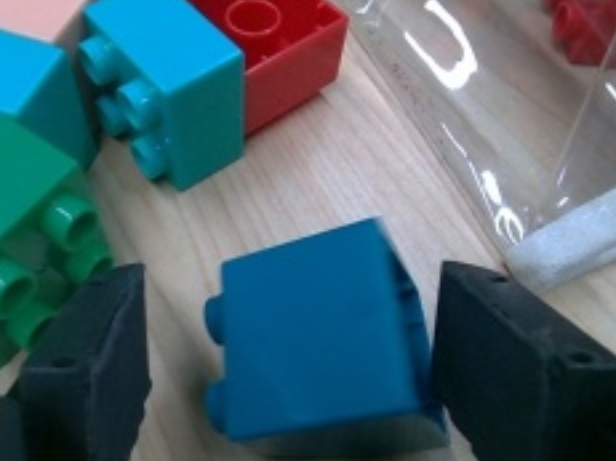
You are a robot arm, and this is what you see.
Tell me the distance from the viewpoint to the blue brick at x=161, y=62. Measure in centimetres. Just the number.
11.2
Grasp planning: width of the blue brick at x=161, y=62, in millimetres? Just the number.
44
